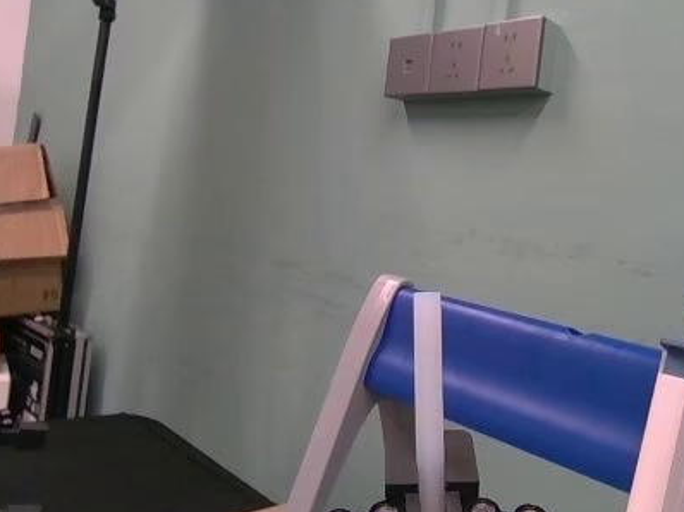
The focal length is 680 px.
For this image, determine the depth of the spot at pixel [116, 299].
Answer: 172.7 centimetres
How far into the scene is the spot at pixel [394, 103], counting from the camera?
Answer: 100.7 centimetres
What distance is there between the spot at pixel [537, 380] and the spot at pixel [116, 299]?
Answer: 152.3 centimetres
